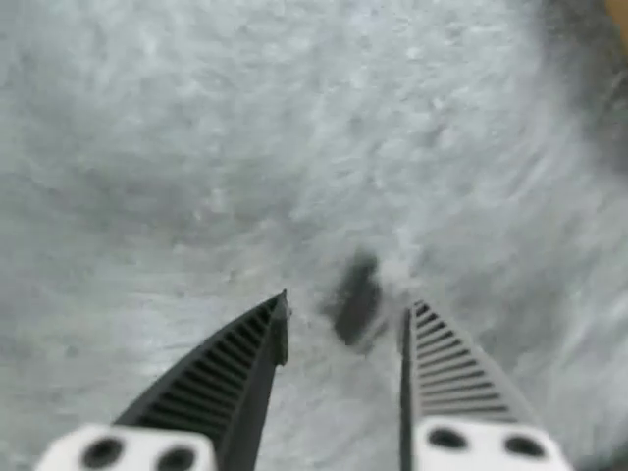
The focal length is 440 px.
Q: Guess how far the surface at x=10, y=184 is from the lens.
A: 0.192 metres
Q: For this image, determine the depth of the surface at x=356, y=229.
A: 0.174 metres
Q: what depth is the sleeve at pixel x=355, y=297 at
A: 0.178 metres
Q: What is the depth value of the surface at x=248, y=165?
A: 0.176 metres
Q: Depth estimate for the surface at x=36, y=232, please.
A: 0.193 metres
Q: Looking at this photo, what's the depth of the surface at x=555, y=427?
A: 0.174 metres
